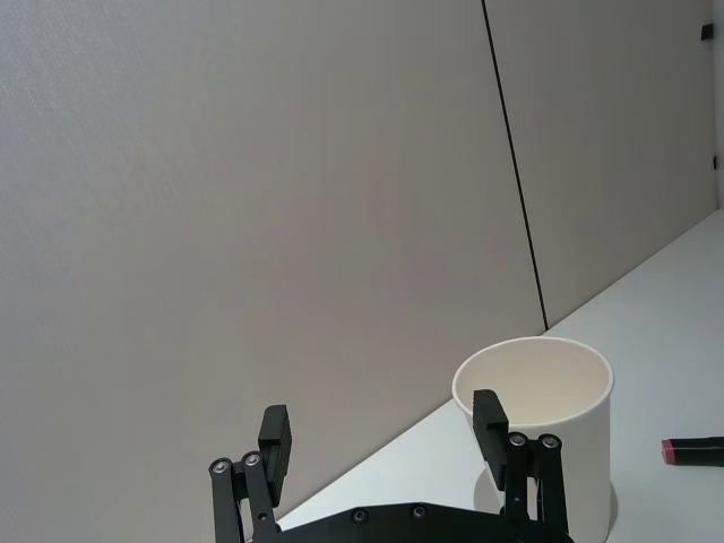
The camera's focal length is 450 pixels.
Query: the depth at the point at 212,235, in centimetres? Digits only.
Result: 31.2
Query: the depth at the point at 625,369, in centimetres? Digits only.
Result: 41.5
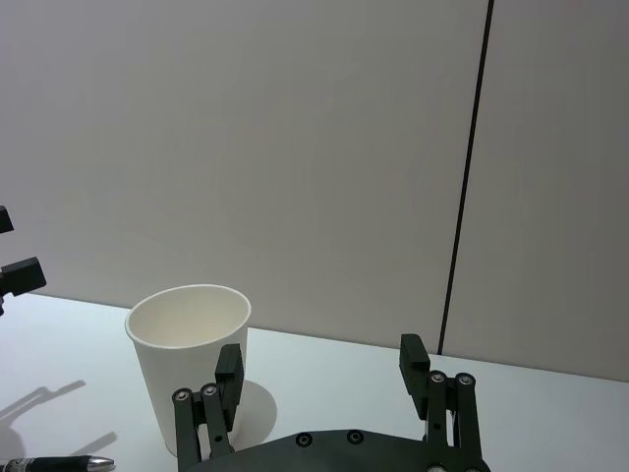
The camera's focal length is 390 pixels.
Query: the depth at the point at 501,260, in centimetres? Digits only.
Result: 37.9
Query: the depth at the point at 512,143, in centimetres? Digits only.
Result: 34.0
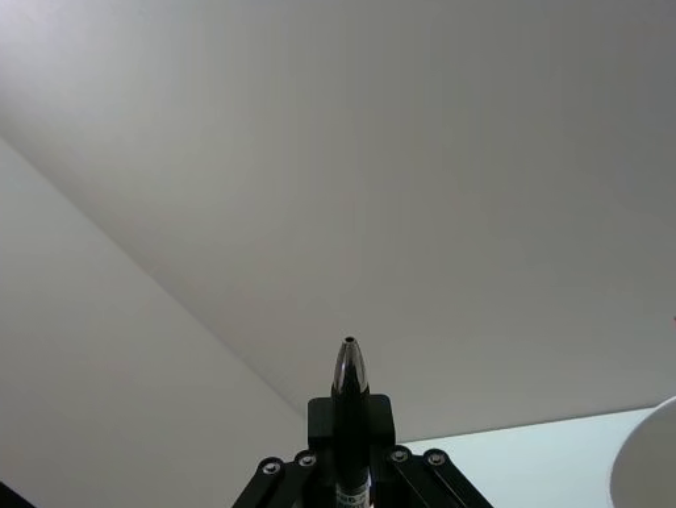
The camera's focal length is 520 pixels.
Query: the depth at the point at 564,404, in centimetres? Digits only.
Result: 50.4
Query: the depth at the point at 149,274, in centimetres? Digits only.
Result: 82.3
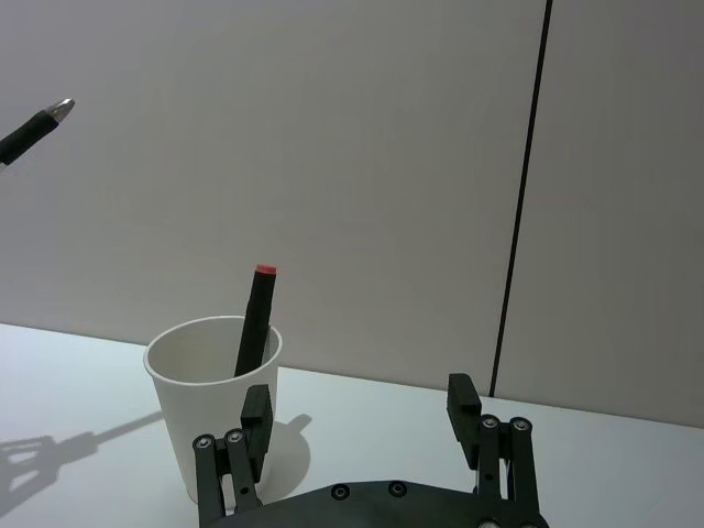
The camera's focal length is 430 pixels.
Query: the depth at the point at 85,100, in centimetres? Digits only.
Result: 41.7
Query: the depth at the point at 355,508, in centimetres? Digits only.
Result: 10.0
